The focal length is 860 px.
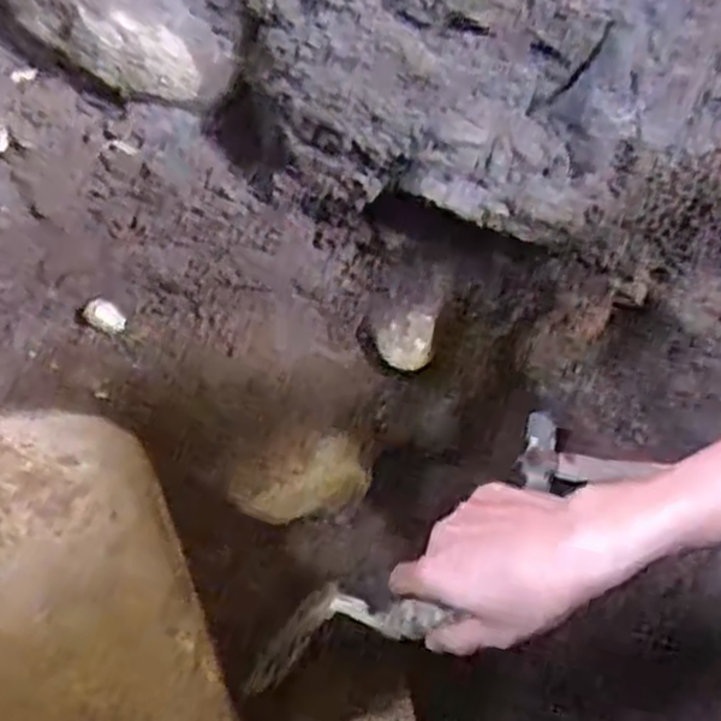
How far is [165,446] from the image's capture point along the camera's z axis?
26.53 inches

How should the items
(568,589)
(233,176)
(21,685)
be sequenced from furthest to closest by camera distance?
(233,176)
(21,685)
(568,589)

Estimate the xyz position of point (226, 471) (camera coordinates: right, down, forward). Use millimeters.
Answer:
(-106, 89, 678)

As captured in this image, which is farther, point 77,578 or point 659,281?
point 659,281

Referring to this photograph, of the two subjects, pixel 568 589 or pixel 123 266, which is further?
pixel 123 266

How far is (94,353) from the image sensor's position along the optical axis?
0.666 metres

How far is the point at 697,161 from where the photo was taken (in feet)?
1.948

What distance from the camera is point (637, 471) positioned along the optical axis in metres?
0.703

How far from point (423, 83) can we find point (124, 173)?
222 mm

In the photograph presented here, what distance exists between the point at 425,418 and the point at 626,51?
0.308 m

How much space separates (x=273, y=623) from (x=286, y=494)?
0.136 meters

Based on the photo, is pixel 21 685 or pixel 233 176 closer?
pixel 21 685

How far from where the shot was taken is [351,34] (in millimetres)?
547

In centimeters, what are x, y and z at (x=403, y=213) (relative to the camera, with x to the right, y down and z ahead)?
(3.3, -11.1, 66.6)

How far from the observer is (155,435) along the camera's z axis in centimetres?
67.1

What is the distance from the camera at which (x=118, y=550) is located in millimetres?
492

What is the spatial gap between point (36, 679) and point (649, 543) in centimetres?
34.0

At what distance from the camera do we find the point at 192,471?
0.679m

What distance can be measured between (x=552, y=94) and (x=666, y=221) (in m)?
0.159

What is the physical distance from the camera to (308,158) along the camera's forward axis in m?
0.610

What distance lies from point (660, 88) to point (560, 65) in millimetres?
64

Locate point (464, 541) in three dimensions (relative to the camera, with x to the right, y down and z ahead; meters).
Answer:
(0.058, 0.101, 0.471)

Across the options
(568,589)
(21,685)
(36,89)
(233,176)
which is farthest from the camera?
(233,176)
